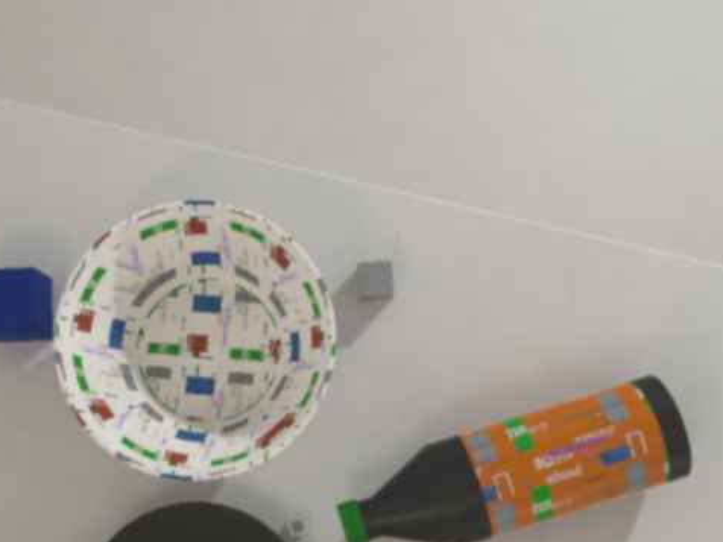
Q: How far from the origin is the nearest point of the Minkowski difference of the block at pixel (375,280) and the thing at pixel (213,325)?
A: 4cm
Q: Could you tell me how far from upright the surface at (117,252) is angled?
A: 26°
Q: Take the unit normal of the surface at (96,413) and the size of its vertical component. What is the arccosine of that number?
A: 64°
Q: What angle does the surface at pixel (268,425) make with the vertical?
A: 28°
